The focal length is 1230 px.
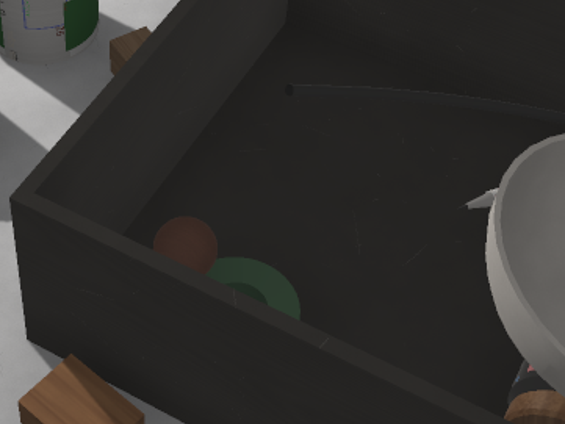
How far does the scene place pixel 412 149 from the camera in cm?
75.7

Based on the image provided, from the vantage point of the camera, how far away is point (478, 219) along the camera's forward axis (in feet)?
2.38

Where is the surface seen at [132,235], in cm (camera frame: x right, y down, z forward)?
(-8.5, 1.4, 69.7)

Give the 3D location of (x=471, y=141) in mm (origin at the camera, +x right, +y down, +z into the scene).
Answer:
(114, -43, 765)

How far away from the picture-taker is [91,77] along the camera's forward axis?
77.6 cm

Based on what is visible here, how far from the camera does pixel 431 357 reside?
665 millimetres

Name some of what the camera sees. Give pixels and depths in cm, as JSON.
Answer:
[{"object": "ball", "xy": [188, 243], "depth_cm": 63.4}]

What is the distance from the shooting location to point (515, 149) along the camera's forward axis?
2.507 ft

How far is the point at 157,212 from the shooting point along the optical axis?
2.326 ft

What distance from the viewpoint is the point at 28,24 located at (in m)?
0.74

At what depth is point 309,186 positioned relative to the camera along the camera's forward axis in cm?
73.1
